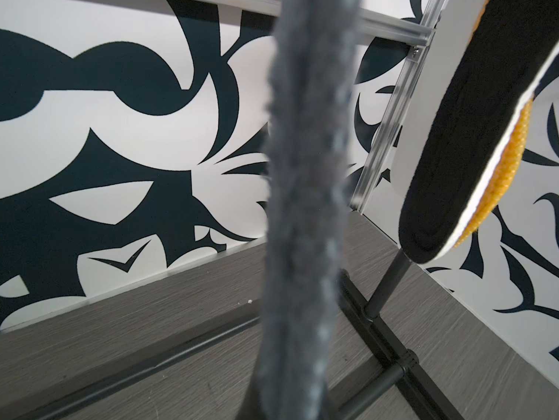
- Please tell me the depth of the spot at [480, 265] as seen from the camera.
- About 537mm
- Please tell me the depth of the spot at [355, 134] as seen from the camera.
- About 587mm
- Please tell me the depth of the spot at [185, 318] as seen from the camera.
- About 399mm
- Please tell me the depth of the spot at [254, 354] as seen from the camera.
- About 378mm
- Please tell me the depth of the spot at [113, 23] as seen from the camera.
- About 253mm
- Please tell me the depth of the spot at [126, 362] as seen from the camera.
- About 340mm
